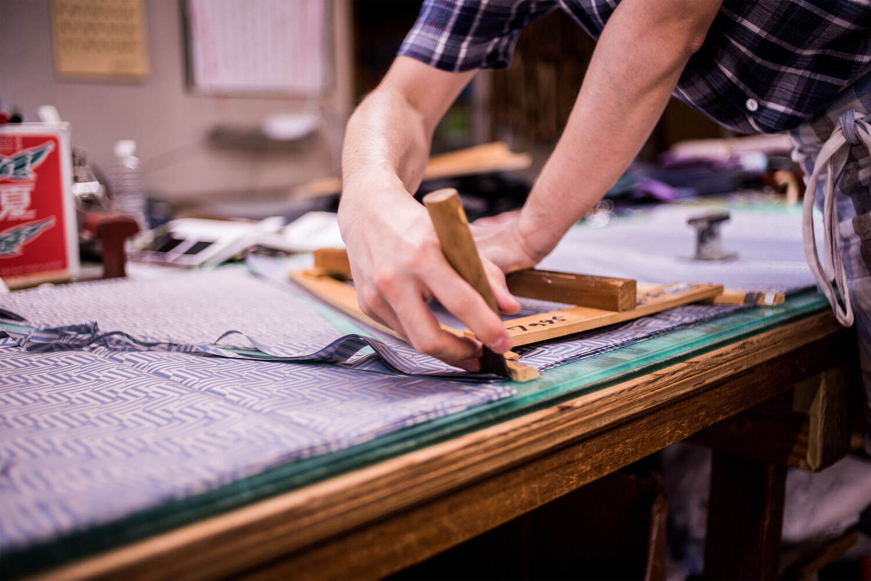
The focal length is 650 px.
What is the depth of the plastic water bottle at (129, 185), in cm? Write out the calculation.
Edges: (130, 140), (141, 230)
Physical size ≈ 19.3 cm
Apparent size = √((141 − 130)² + (230 − 140)²) = 91 px
Depth = focal length × physical size / apparent size = 650 × 19.3 / 91 = 137.9 cm
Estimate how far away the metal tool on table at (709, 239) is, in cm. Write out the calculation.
Edges: (708, 213), (716, 261)
Physical size ≈ 8.2 cm
Apparent size = √((716 − 708)² + (261 − 213)²) = 49 px
Depth = focal length × physical size / apparent size = 650 × 8.2 / 49 = 108.8 cm
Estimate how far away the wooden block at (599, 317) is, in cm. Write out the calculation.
Edges: (510, 340), (721, 285)
Physical size ≈ 21.4 cm
Apparent size = √((721 − 510)² + (340 − 285)²) = 218 px
Depth = focal length × physical size / apparent size = 650 × 21.4 / 218 = 63.8 cm
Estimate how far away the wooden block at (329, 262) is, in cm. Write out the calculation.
Edges: (313, 264), (349, 264)
Physical size ≈ 4.9 cm
Apparent size = 349 − 313 = 36 px
Depth = focal length × physical size / apparent size = 650 × 4.9 / 36 = 88.5 cm
